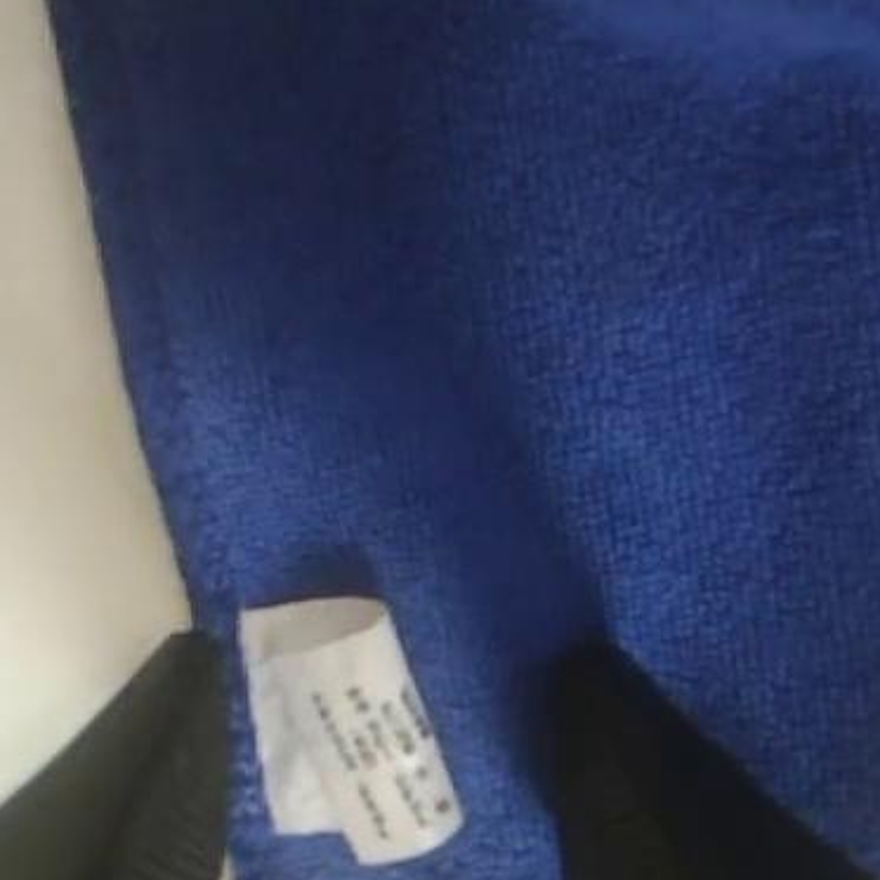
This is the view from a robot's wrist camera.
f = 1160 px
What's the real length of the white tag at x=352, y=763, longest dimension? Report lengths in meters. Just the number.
0.027
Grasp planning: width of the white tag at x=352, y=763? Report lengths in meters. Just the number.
0.018
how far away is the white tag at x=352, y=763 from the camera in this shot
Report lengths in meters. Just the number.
0.117
